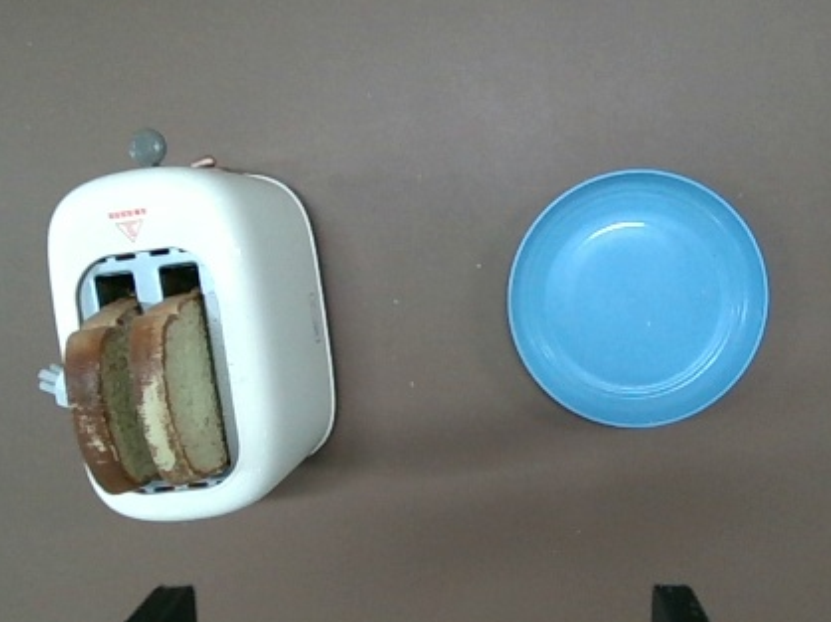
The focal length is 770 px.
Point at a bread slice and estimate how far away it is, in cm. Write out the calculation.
Location: (171, 356)
Edge pixels: (161, 302), (190, 482)
Apparent size = sqrt((190 - 161)^2 + (482 - 302)^2) = 182 px
Real size: about 10.3 cm
Distance = focal length * real size / apparent size = 770 * 10.3 / 182 = 43.6 cm
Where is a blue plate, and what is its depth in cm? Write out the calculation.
Location: (639, 287)
Edge pixels: (509, 298), (766, 298)
Apparent size = 766 - 509 = 257 px
Real size: about 19.7 cm
Distance = focal length * real size / apparent size = 770 * 19.7 / 257 = 59.0 cm
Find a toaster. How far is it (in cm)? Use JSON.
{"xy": [148, 233], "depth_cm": 46.5}
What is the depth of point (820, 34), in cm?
58.5
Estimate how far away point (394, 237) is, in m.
0.620
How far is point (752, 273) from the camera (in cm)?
59.0
